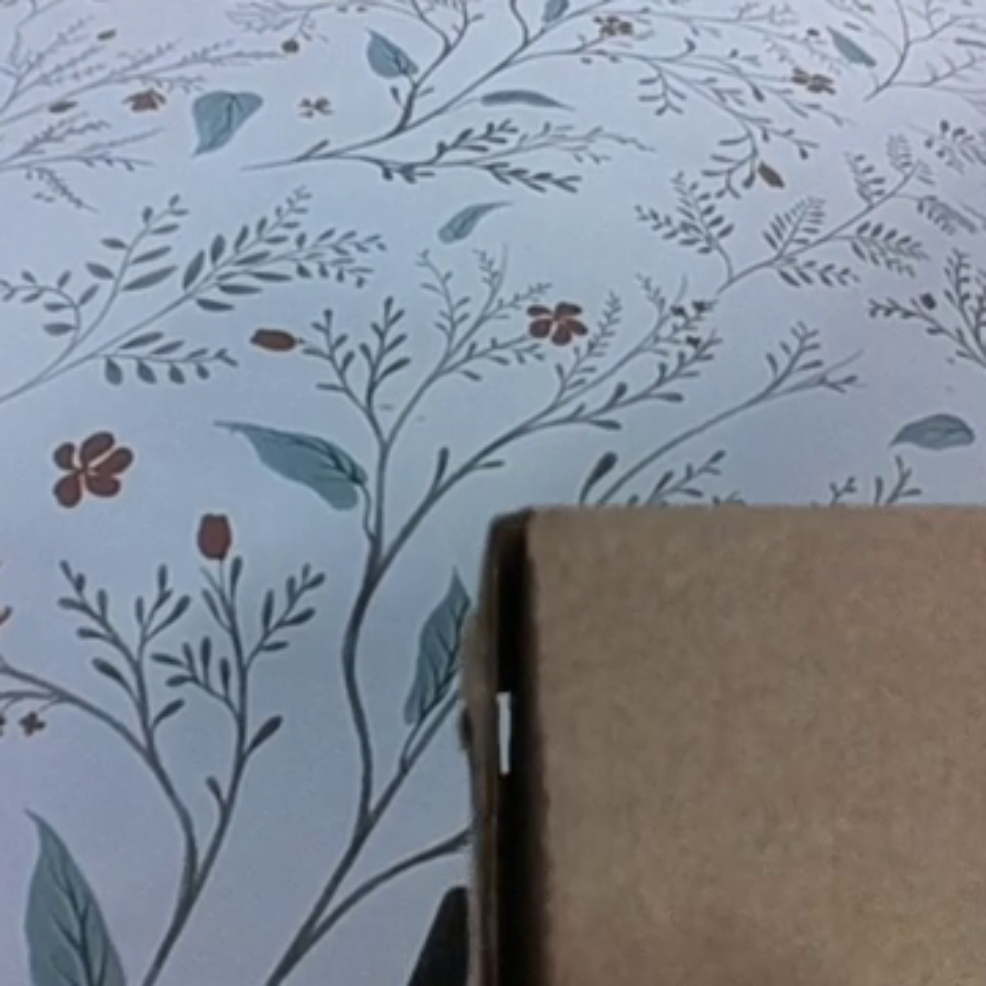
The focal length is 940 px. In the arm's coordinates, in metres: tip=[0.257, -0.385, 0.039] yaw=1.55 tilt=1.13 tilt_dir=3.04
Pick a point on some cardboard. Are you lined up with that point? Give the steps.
Cardboard: pixel (872, 822)
Where the gripper would land, going straight down: (516, 929)
Error right in the image ≈ 0.017 m
Error up in the image ≈ -0.002 m
Image right, in the arm's axes = (cos(yaw), sin(yaw)) = (cos(1.55), sin(1.55)) = (0.021, 1.000)
Image up, in the arm's axes = (-sin(yaw), cos(yaw)) = (-1.000, 0.021)
Move = error right * image right + error up * image up = 0.017 * (0.021, 1.000) + (-0.002) * (-1.000, 0.021) = (0.002, 0.017) m
Target = tip + move = (0.257, -0.385) + (0.002, 0.017) = (0.259, -0.368) m
Distance to move = sqrt(0.002^2 + 0.017^2) = 0.017 m
Lined up (within 0.02 m)? 0.017 < 0.02, so yes
